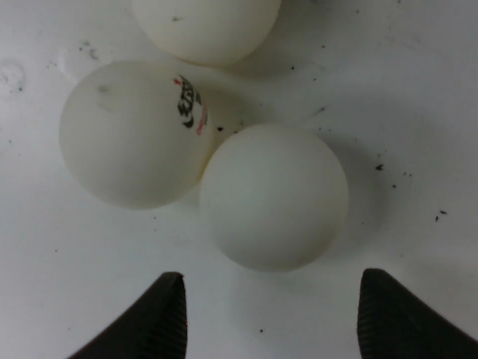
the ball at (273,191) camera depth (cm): 10.4
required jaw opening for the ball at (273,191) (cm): 3.7
